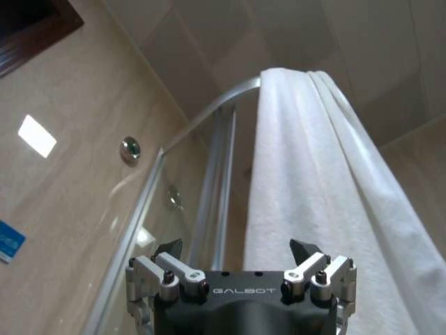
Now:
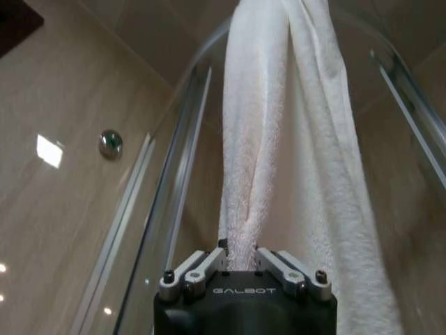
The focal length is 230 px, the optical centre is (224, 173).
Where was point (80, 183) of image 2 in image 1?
[103, 180]
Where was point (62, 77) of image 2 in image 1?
[94, 79]
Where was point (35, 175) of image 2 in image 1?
[68, 165]
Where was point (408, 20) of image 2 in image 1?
[376, 113]
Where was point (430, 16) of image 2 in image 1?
[390, 115]
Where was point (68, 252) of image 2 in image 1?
[91, 243]
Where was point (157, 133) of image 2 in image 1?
[170, 151]
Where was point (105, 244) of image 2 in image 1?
[123, 242]
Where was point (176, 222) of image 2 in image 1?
[222, 234]
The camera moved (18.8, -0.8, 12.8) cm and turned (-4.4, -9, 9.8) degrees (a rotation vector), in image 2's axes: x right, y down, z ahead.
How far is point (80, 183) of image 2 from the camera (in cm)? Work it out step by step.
Match in image 1: (103, 180)
Lens distortion: small
Corrected for the turn = (103, 180) rotated by (4.4, 9, -9.8) degrees = (147, 179)
Parallax in x = 147 - 80 = 67 px
Pixels from centre = 147 - 224 = -77 px
Depth = (focal length * move right - pixels from centre * move ahead) / parallax = (230 * 18.8 - (-77) * 12.8) / 67 = (4324 - (-985.6)) / 67 = 5309.6 / 67 = 79.2 cm
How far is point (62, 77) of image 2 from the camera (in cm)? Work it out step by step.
Match in image 1: (94, 79)
Lens distortion: small, but non-square pixels can throw off triangulation
Depth ≈ 89.2 cm
